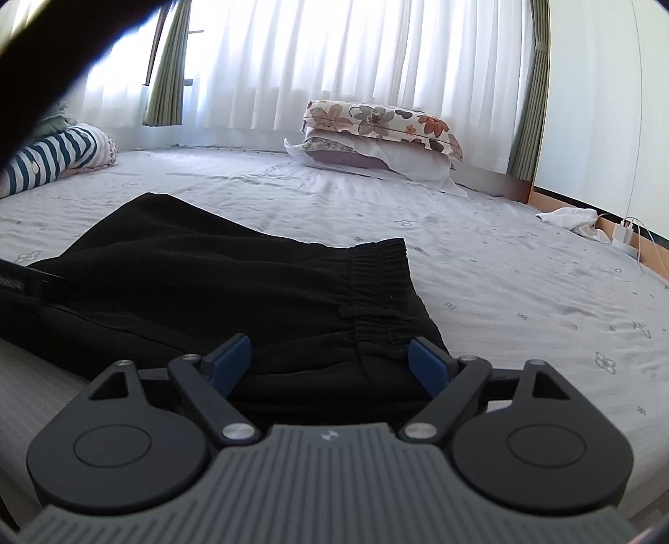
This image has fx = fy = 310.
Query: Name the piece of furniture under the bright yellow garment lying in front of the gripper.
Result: The garment is black; it's on a bed.
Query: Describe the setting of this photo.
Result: It is a bedroom with sheer white curtains behind a bed covered in a light patterned sheet.
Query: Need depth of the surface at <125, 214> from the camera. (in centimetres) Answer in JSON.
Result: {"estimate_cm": 28.4}
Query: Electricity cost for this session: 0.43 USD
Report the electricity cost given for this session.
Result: 0.43 USD
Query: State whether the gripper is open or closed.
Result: The gripper is open, with its two fingers spread apart.
